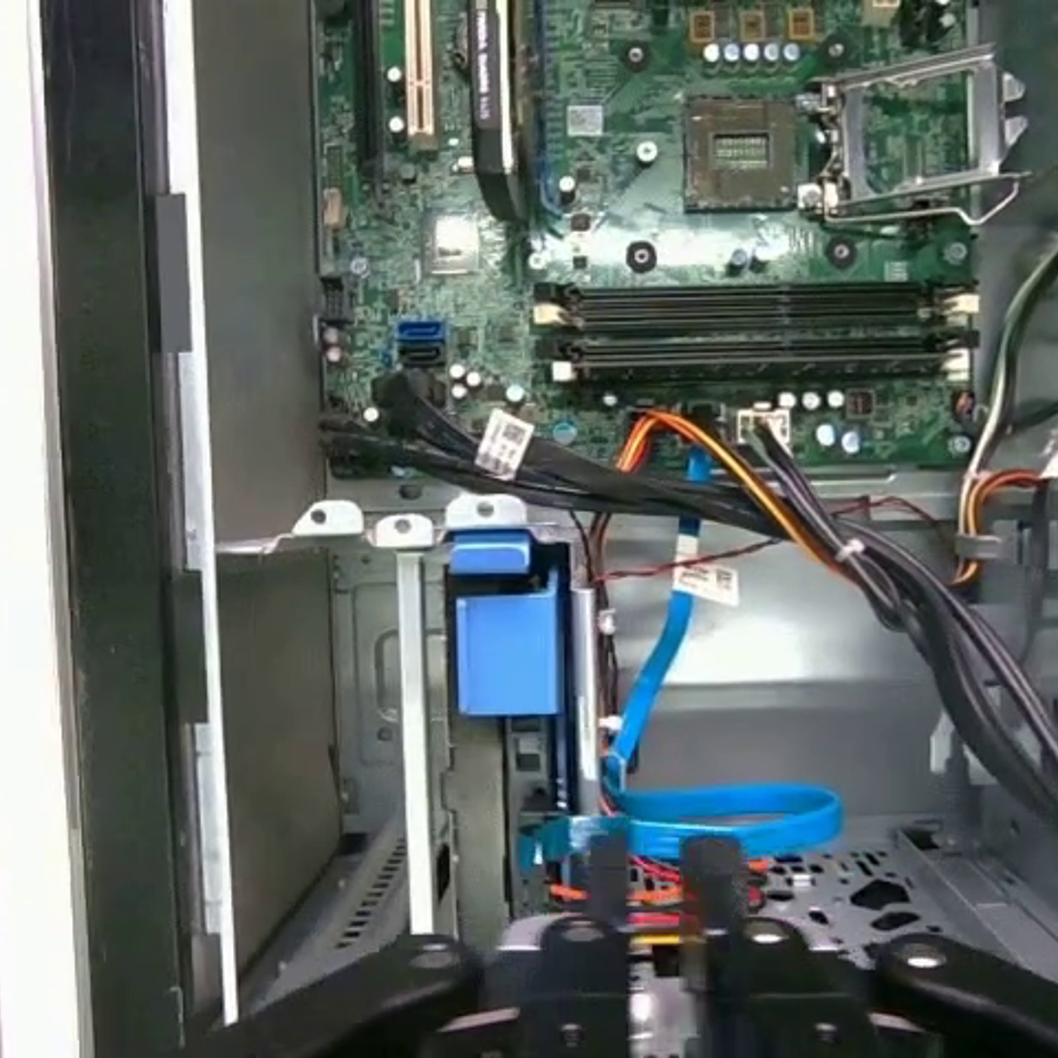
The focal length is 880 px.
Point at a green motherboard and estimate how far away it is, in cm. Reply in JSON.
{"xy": [644, 265], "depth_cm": 32.6}
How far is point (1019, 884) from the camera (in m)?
0.303
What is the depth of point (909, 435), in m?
0.331
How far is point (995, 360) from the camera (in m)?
0.333
